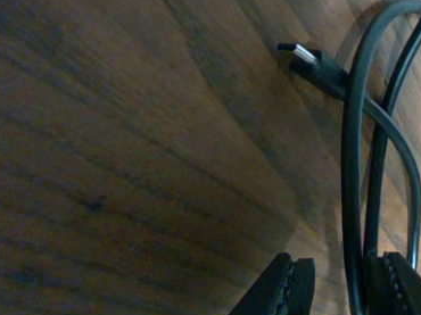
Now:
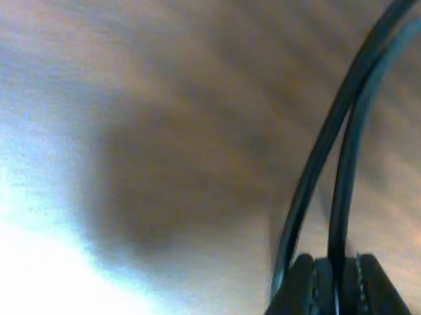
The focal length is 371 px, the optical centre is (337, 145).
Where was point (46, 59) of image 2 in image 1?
out of view
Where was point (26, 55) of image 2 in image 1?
out of view
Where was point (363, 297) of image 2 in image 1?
on the gripper
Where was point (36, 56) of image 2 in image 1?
out of view
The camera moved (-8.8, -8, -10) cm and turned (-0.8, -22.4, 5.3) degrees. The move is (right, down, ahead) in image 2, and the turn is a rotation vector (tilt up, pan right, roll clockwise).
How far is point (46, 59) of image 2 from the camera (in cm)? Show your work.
Same point in image 1: out of view, so can't triangulate
Estimated depth ≈ 8.7 cm
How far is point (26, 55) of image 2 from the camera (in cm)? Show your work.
Same point in image 1: out of view, so can't triangulate
Estimated depth ≈ 8.5 cm
